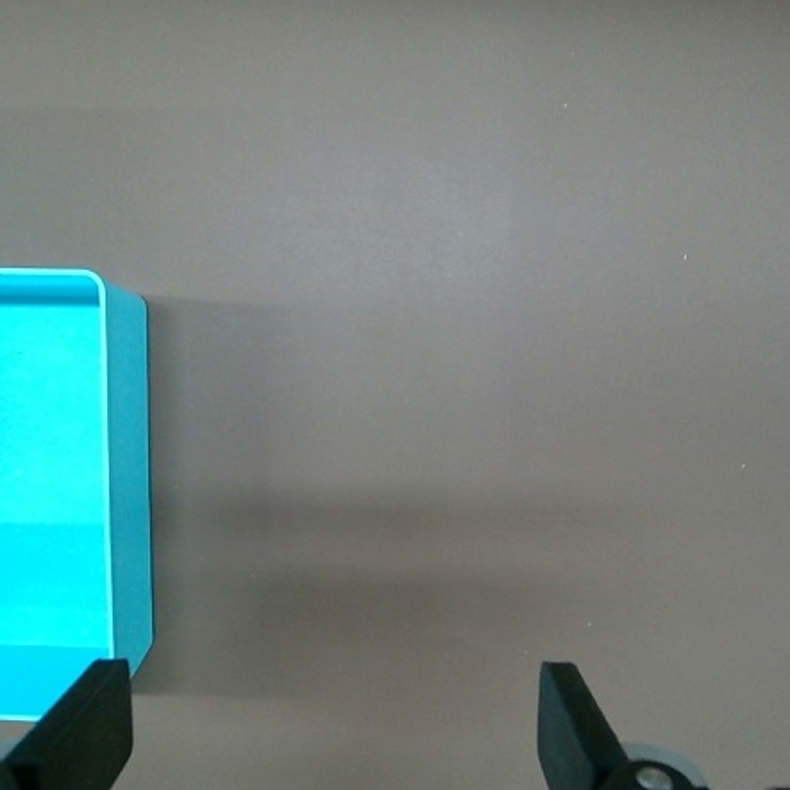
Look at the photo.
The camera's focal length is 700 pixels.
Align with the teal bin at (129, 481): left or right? The teal bin at (129, 481)? left.
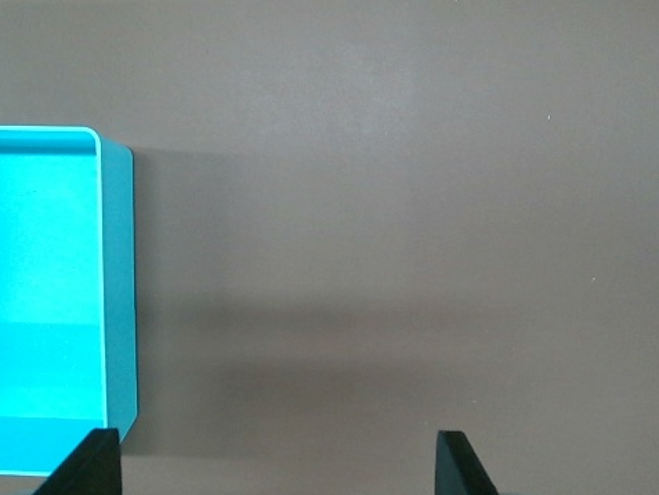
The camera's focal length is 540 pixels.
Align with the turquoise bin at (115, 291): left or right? The turquoise bin at (115, 291)? left.
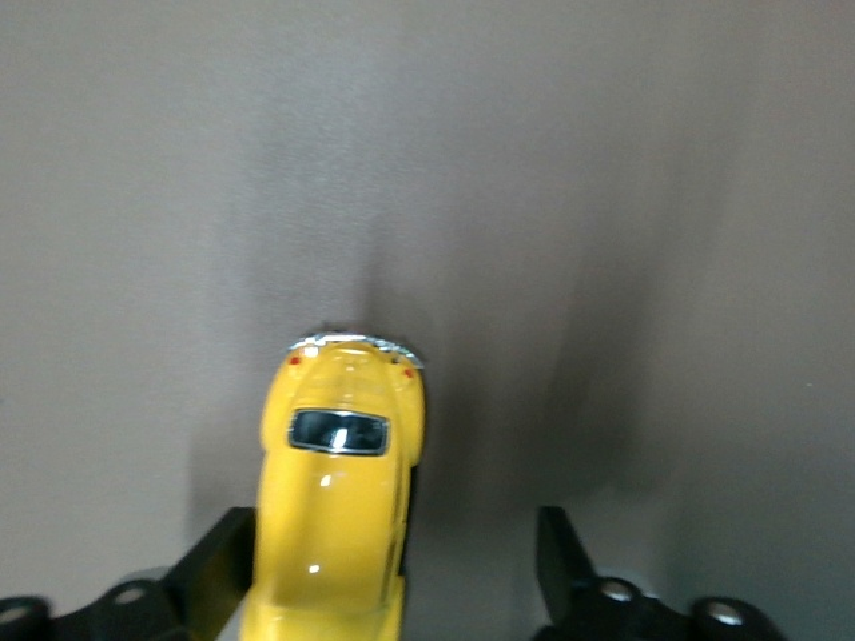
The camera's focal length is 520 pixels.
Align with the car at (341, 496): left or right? The car at (341, 496)? left.
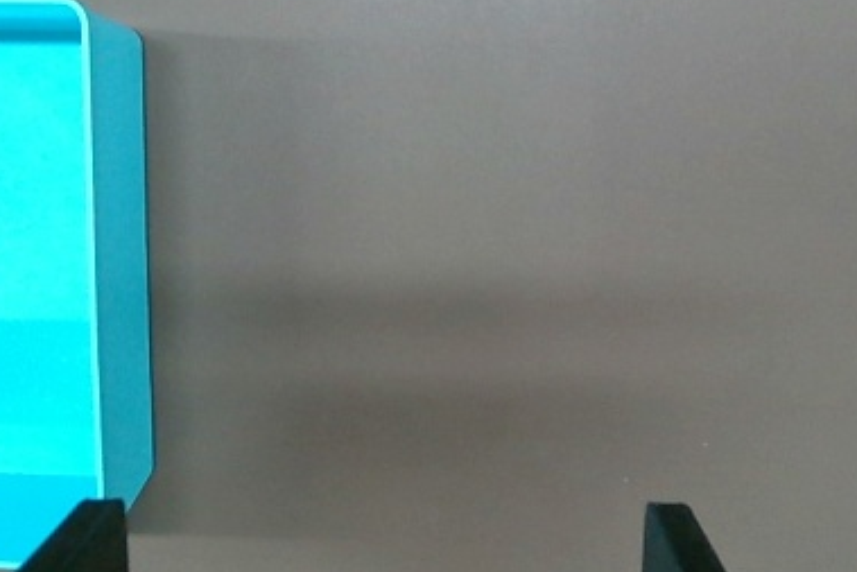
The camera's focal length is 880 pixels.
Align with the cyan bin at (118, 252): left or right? The cyan bin at (118, 252)? left.
